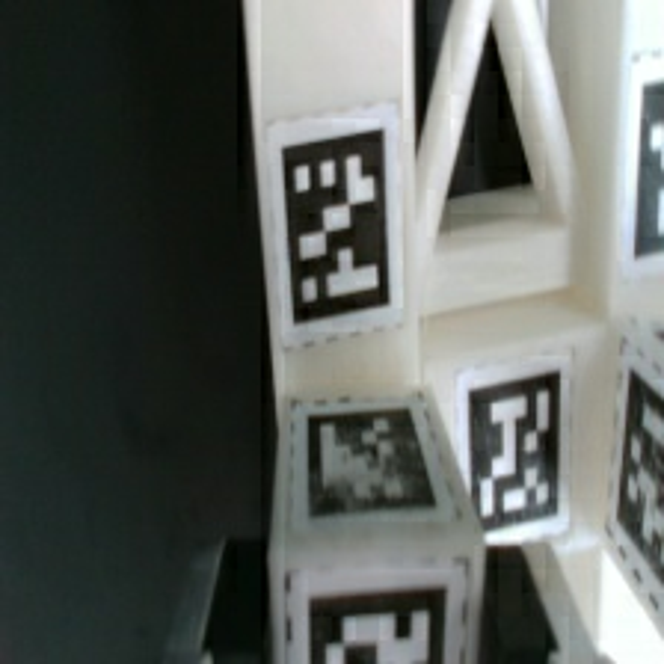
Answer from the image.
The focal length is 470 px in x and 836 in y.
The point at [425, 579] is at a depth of 0.065 m.
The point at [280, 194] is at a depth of 0.091 m.
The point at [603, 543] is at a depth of 0.107 m.
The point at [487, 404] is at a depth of 0.101 m.
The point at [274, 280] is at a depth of 0.094 m.
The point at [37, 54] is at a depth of 0.174 m.
